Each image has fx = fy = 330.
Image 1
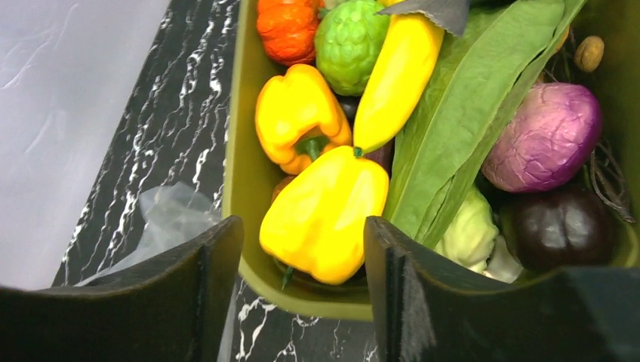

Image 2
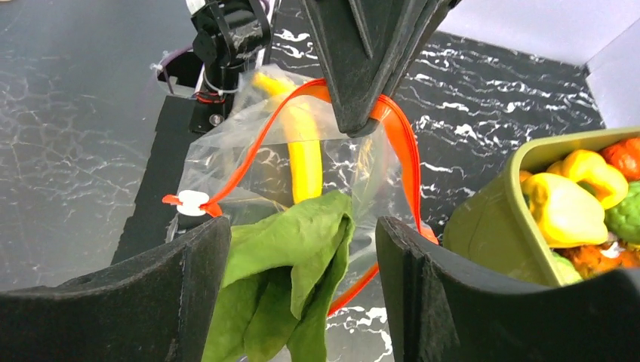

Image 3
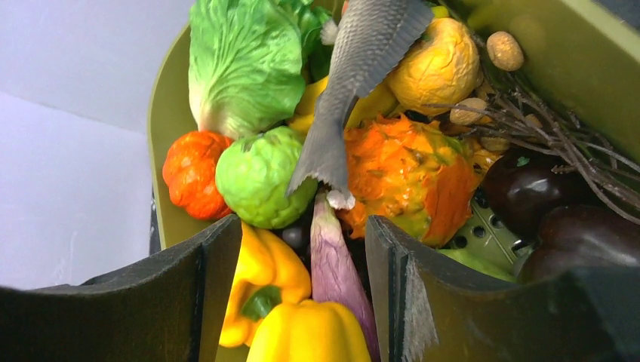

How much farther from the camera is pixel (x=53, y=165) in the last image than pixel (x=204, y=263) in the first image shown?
449mm.
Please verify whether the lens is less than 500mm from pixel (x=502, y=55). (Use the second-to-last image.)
No.
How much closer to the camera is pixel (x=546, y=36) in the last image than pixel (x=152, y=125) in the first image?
386mm.
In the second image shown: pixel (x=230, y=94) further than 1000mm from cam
No.
